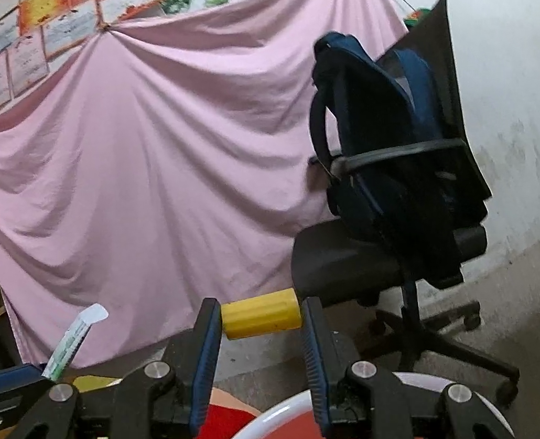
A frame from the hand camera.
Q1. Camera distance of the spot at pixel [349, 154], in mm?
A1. 585 mm

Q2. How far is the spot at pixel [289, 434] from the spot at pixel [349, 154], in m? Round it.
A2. 0.48 m

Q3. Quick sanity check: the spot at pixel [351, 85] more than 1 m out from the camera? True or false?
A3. false

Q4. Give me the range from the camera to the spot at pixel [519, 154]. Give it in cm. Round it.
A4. 113 cm

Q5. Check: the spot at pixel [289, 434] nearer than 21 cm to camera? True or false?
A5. false

